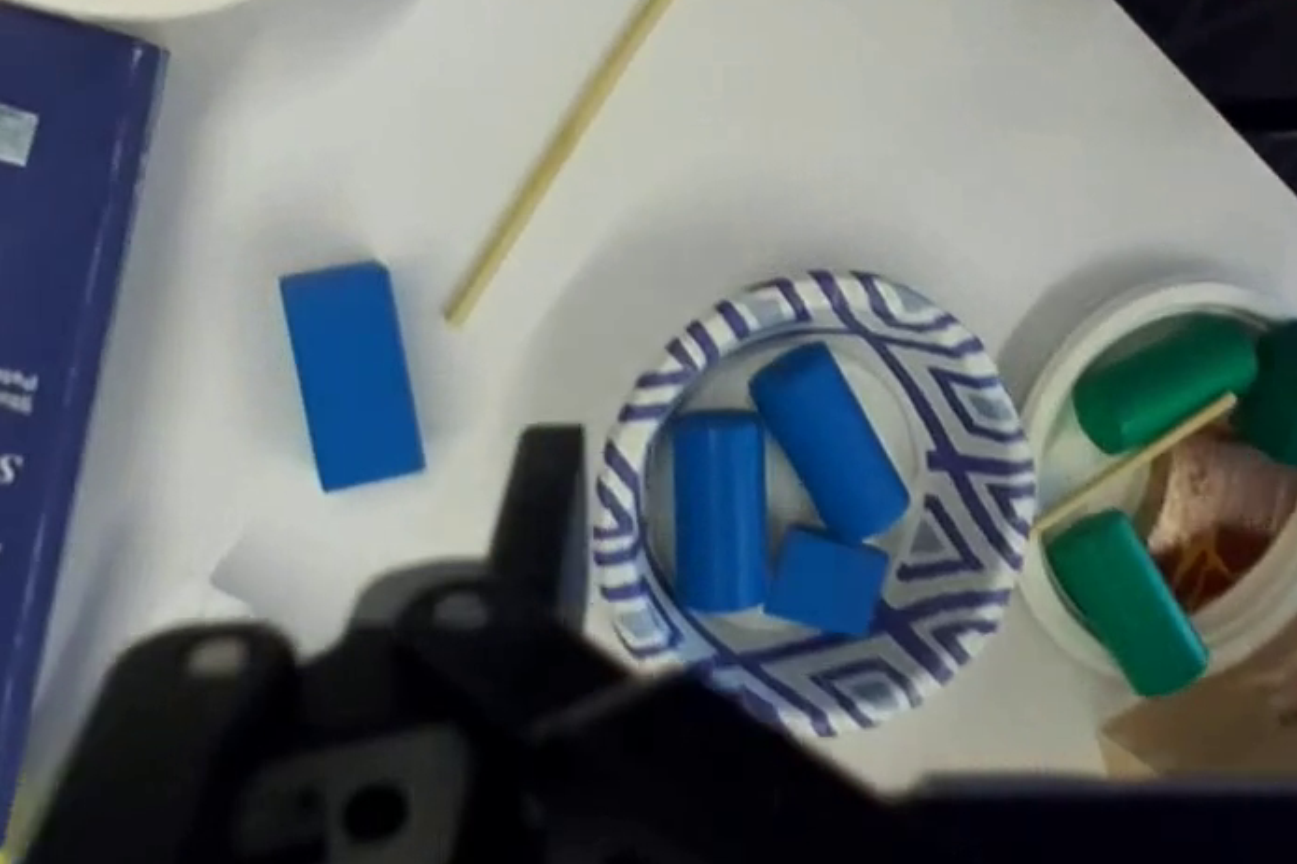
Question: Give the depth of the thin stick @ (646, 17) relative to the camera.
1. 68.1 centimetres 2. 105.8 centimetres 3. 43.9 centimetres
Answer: 3

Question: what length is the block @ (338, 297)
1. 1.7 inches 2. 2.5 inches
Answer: 2

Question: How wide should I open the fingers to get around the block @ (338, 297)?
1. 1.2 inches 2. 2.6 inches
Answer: 1

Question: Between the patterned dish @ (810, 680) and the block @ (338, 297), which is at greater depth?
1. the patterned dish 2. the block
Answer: 1

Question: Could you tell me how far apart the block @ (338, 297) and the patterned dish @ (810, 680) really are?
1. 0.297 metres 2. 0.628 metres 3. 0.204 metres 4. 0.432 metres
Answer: 3

